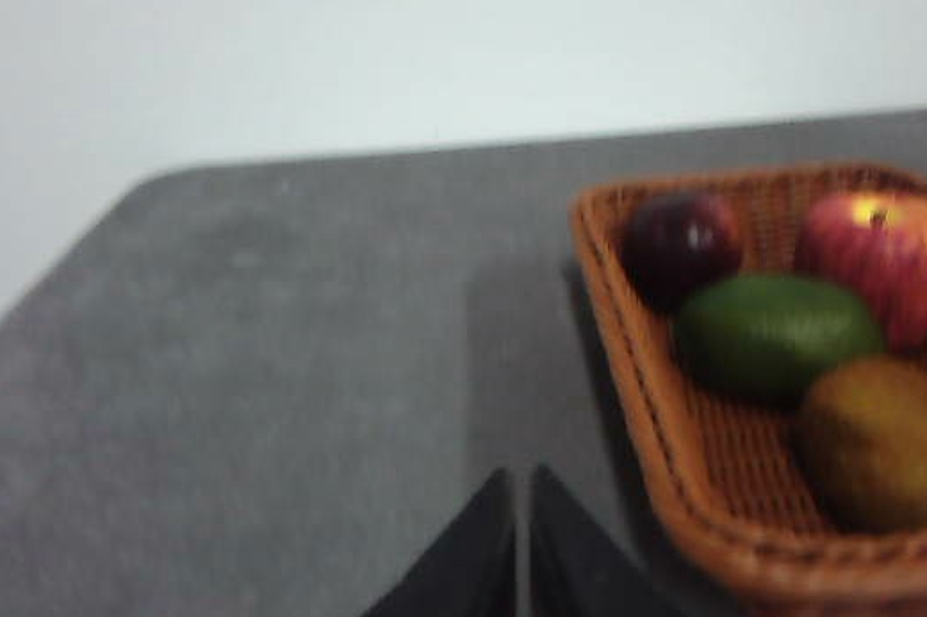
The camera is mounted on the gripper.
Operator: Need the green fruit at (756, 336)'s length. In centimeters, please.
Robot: About 8.4 cm, I think.
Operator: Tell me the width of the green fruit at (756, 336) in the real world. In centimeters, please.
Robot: 5.3 cm or so.
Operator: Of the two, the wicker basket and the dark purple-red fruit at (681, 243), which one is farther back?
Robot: The dark purple-red fruit is more distant.
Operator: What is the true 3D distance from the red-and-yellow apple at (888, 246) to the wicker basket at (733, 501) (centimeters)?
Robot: Roughly 13.1 cm.
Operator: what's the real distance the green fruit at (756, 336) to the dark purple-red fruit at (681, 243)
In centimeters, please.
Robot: The distance is about 8.0 cm.
